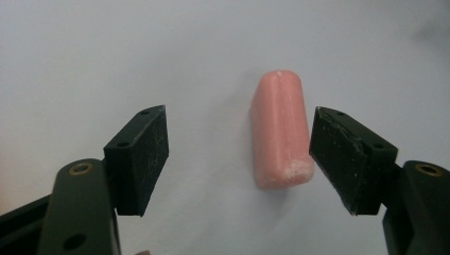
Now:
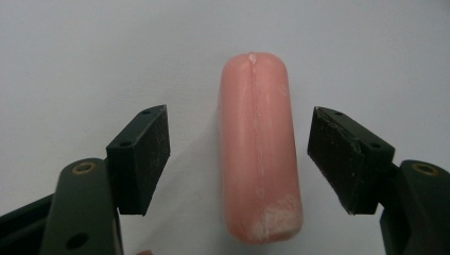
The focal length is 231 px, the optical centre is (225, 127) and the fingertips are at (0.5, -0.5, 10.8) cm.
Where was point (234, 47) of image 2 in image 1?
[259, 68]
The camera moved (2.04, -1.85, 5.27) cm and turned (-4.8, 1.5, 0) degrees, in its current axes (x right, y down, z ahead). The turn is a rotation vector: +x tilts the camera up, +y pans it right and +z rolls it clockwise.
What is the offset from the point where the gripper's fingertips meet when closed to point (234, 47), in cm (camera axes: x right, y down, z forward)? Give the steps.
Same point in image 1: (259, 68)
Lens distortion: small
With the camera's turn undone = (259, 68) rotated by (4.8, -1.5, 0) degrees = (254, 47)
Disparity in x = 254 - 234 = 20 px
Pixels from centre = 254 - 225 = 29 px
Depth = (focal length * move right - pixels from centre * move ahead) / disparity = (231 * 2.04 - 29 * 5.27) / 20 = (471.24 - 152.83) / 20 = 318.41 / 20 = 15.9 cm
Right of the camera = (x - centre x) * depth / focal length = (234 - 225) * 15.9 / 231 = 0.6 cm
Down from the camera = (y - centre y) * depth / focal length = (47 - 127) * 15.9 / 231 = -5.5 cm
From the fingertips = (right, down, depth) - fingertips = (0.6, -5.5, 15.9) - (0.5, -0.5, 10.8) = (0.1, -5.0, 5.1) cm
Between the fingers? no
